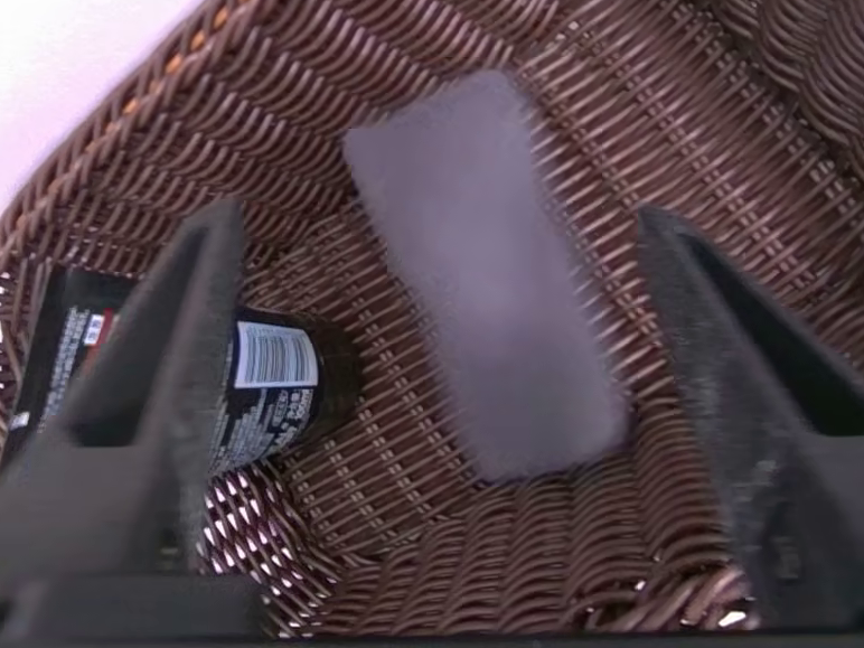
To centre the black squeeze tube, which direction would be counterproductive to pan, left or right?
right
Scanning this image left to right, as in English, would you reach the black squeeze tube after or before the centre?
before
